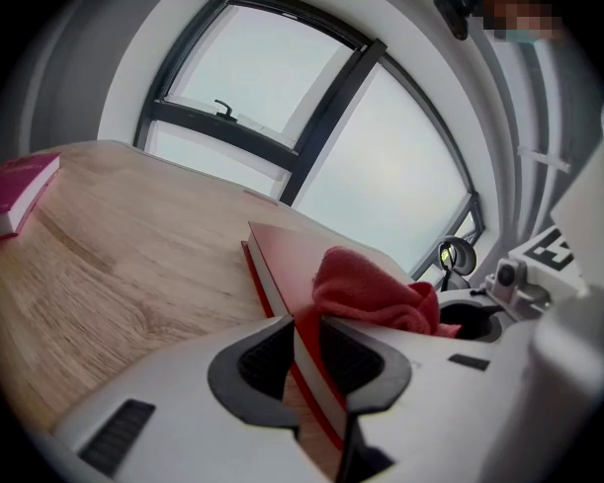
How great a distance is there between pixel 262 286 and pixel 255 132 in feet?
2.554

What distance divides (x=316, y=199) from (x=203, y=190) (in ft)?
2.308

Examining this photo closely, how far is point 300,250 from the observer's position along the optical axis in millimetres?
200

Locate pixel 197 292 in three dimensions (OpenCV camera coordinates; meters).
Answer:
(-0.096, 0.047, 0.117)

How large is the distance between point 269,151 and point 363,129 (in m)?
0.566

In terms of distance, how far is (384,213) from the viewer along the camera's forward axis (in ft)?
3.339

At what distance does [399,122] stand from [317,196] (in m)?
0.744

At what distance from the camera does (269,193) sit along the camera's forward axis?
82.0cm

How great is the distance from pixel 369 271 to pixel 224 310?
0.123 meters

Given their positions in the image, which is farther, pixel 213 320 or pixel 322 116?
pixel 322 116

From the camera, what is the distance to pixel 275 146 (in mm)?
666

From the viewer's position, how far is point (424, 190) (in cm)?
96.2

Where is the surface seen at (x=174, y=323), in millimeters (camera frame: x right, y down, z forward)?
(-97, 62, 85)

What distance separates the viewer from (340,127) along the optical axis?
707 mm

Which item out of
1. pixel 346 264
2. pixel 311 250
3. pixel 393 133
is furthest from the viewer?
pixel 393 133

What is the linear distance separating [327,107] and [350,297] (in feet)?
2.792

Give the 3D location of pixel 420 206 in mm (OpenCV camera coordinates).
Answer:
(987, -291, 1033)

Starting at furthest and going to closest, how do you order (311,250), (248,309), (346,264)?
(311,250) → (248,309) → (346,264)

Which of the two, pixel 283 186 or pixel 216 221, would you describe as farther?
pixel 283 186

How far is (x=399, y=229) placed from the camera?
111.3cm

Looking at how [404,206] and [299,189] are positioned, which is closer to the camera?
[299,189]

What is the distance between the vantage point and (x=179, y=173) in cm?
30.8

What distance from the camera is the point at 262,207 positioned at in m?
0.382
